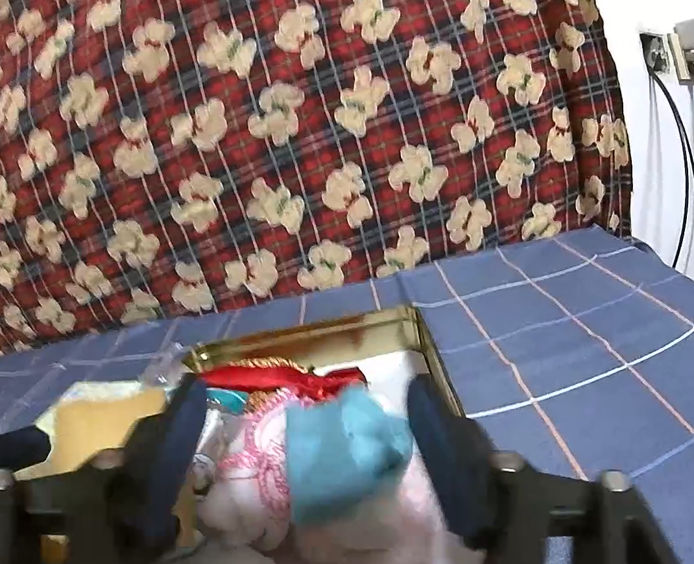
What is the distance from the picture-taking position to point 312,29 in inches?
16.01

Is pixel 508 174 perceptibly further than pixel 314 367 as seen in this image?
Yes

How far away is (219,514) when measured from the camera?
0.15 m

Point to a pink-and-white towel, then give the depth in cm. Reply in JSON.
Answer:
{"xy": [262, 486], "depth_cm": 16.3}

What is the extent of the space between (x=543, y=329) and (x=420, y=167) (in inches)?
10.08

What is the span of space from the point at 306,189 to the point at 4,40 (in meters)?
0.53

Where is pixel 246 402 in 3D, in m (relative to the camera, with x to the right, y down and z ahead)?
(-0.052, 0.063, 0.198)

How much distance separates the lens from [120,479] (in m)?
0.07

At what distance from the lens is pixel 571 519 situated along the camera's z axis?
64 mm

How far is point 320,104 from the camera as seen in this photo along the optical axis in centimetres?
44.9

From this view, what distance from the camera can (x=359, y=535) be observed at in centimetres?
14.7

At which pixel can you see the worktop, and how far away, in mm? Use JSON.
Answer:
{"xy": [593, 350], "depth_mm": 281}

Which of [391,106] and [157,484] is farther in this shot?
[391,106]

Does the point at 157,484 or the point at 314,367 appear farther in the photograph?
the point at 314,367

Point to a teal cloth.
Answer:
[340, 453]

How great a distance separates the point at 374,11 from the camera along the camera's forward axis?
1.340 ft

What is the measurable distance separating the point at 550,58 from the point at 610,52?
0.320 feet

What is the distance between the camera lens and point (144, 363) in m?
0.42

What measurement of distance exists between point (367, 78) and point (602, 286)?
0.36m

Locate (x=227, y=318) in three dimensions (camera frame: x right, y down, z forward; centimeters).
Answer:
(-15.3, 4.8, 49.5)
